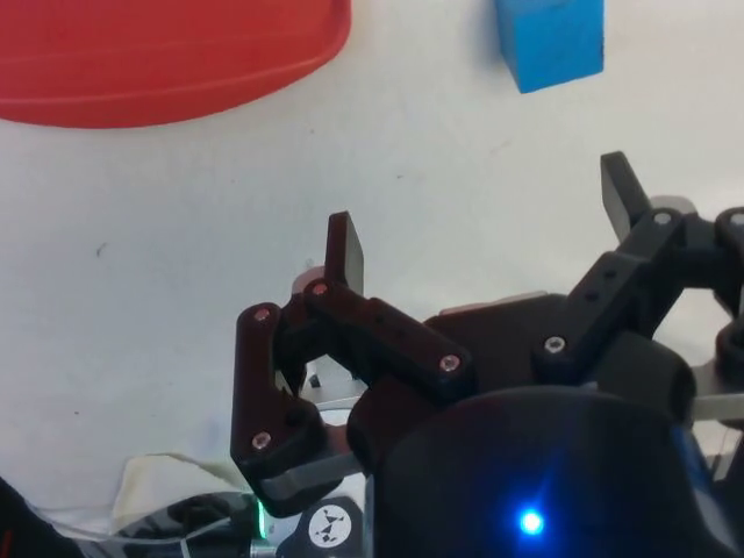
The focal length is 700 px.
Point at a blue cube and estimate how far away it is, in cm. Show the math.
Position in the image: (549, 41)
Endpoints: (499, 46), (603, 46)
Size in pixels = 603 − 499 = 104 px
True size ≈ 6.3 cm
Distance = focal length × true size ÷ size in pixels = 700 × 6.3 ÷ 104 = 42.4 cm
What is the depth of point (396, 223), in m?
0.536
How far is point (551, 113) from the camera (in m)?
0.479
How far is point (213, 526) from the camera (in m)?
0.809
